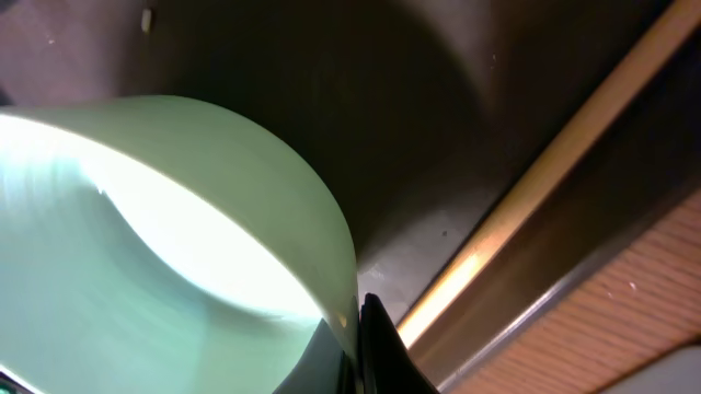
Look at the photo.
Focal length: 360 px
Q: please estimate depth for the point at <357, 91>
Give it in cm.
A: 9.1 cm
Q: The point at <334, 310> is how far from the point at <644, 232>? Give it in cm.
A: 8.2 cm
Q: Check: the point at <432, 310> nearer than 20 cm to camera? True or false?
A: true
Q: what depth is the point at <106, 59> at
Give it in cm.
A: 10.6 cm
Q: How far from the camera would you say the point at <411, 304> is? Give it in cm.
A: 12.7 cm
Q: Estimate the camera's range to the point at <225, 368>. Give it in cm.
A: 13.8 cm
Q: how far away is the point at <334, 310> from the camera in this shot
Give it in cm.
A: 7.5 cm
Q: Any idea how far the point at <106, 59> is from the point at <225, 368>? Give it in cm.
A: 11.6 cm
